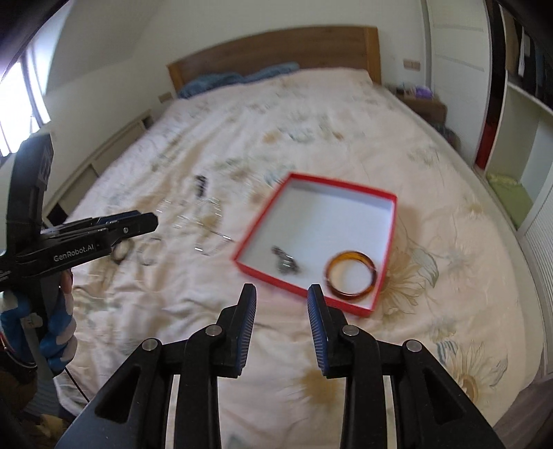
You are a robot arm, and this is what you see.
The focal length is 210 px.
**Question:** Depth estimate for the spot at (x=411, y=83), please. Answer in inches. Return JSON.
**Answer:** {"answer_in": 50.4}

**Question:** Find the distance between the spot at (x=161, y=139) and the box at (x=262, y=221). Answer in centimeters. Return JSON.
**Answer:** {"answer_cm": 96.2}

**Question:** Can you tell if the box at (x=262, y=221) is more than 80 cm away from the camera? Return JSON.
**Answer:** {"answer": false}

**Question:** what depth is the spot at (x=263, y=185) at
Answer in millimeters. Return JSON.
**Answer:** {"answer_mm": 447}

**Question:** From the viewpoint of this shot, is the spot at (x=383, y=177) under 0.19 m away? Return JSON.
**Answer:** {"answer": false}

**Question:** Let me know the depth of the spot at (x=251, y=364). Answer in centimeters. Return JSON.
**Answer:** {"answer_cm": 21.9}

